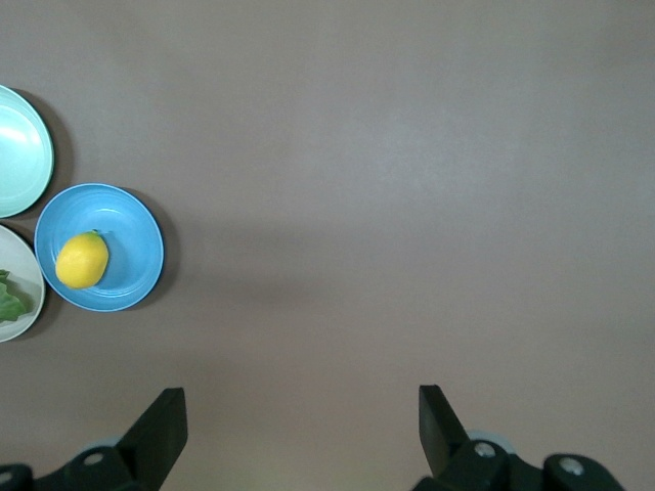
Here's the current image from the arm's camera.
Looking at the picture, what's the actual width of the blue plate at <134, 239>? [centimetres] 19.6 cm.
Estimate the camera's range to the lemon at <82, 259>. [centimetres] 55.5 cm.
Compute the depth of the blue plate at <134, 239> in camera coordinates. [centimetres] 60.6 cm.
